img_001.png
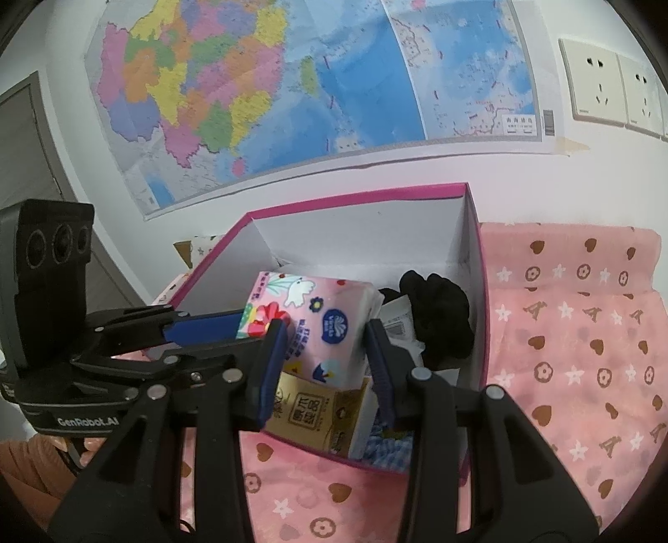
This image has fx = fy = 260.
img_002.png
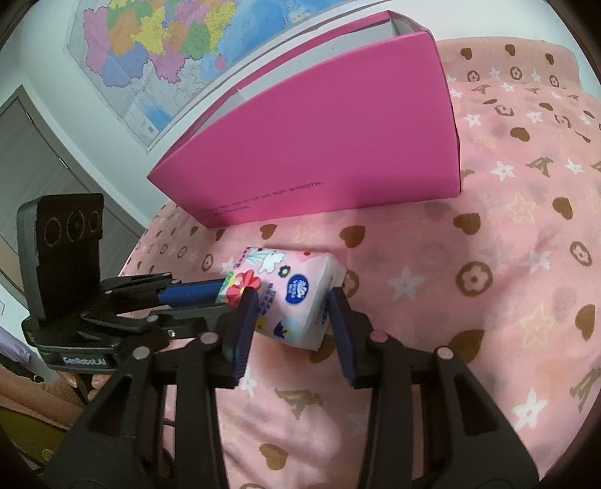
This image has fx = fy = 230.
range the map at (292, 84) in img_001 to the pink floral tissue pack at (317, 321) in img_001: 27 centimetres
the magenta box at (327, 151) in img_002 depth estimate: 13 centimetres
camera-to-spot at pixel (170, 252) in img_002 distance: 32 centimetres
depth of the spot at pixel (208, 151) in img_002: 16 centimetres
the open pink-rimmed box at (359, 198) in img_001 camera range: 27 centimetres
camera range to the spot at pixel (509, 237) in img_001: 23 centimetres
